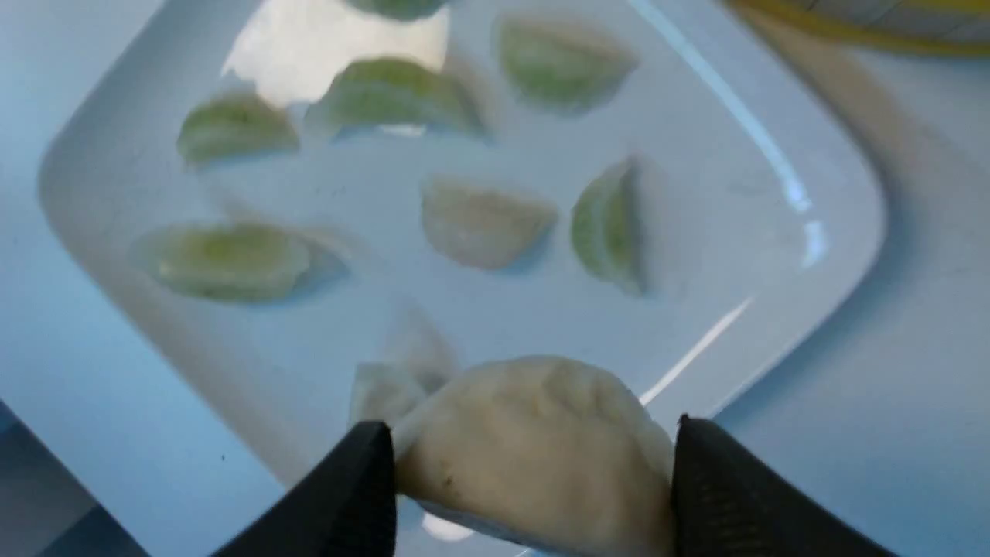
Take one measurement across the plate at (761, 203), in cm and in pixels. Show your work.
Actual size ≈ 29.9 cm
Edges: (63, 243), (880, 243)
Apparent size = 880 − 63 = 817 px
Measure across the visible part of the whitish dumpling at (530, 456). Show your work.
Actual size ≈ 4.5 cm
Edges: (397, 456), (672, 456)
Apparent size = 672 − 397 = 275 px
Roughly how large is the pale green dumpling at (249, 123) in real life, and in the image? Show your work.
Actual size ≈ 4.3 cm
Edges: (179, 135), (288, 118)
Apparent size = √((288 − 179)² + (135 − 118)²) = 110 px
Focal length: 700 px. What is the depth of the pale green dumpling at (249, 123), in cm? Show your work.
Distance = focal length × actual size ÷ apparent size = 700 × 4.3 ÷ 110 = 27.4 cm
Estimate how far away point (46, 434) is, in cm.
30.1
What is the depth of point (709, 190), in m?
0.23
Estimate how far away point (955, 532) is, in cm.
22.8
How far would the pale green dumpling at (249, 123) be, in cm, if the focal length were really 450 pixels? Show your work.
Distance = focal length × actual size ÷ apparent size = 450 × 4.3 ÷ 110 = 17.6 cm
